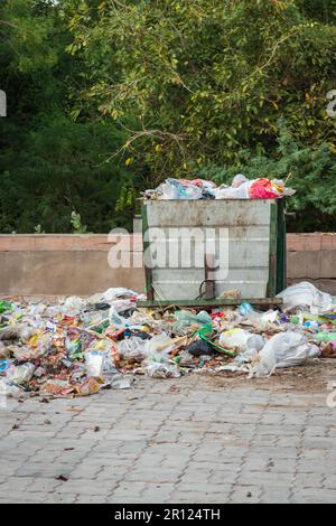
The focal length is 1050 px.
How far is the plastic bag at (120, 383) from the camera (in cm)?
807.8
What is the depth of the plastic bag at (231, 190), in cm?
1075.0
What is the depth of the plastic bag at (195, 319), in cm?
998.4
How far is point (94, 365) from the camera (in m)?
8.344
